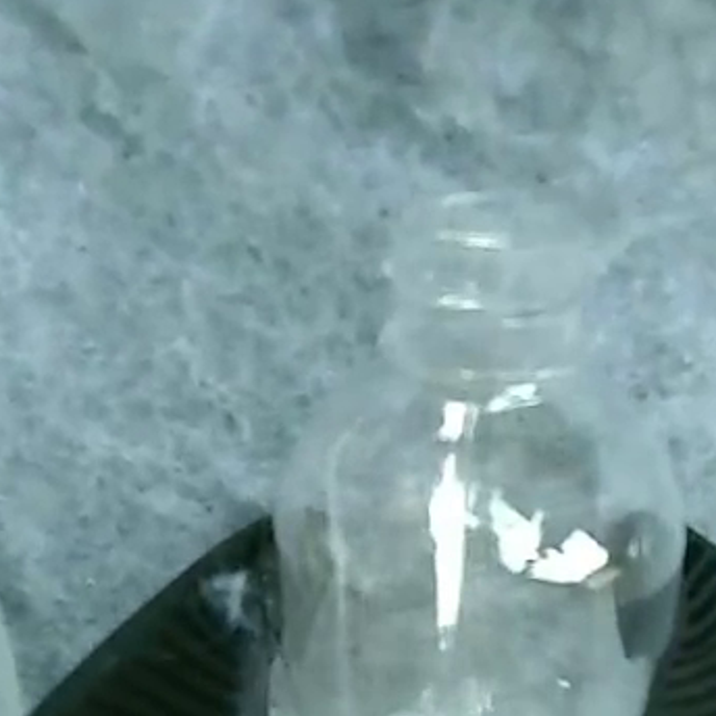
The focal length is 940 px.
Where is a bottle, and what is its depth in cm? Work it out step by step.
Location: (481, 533)
Opposite edges: (277, 525), (683, 525)
Span in pixels = 683 - 277 = 406 px
Physical span ~ 4.7 cm
Depth = focal length * physical span / span in pixels = 940 * 4.7 / 406 = 10.9 cm
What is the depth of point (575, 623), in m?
0.105
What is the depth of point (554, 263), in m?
0.098
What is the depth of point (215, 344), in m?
0.108
